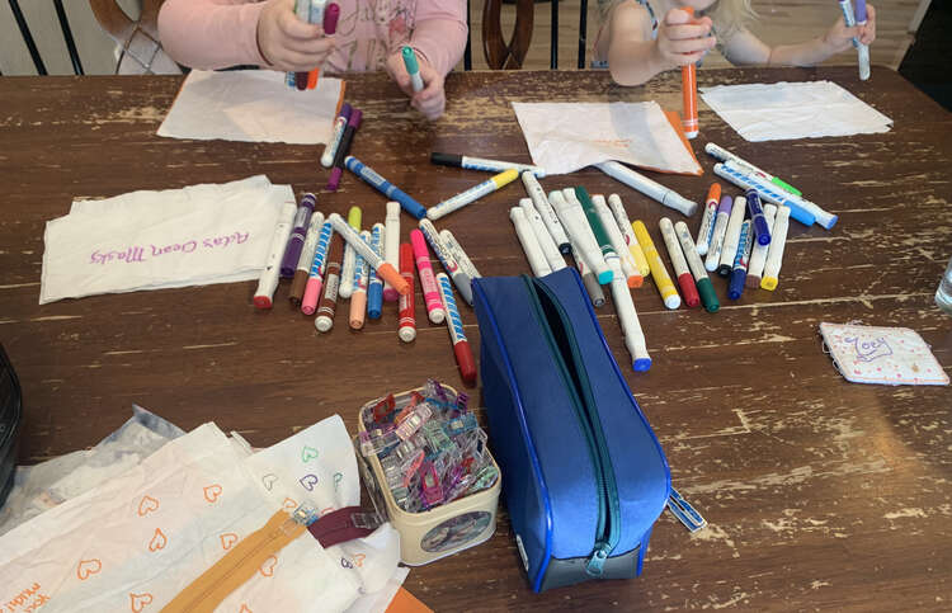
In the real world, how wide is the plastic clip container, in cm? -> 7.3 cm
In the real world, how wide is the orange marker at pixel (689, 93), in cm? -> 1.3 cm
In the real world, how wide is the blue pencil case, in cm? -> 7.9 cm
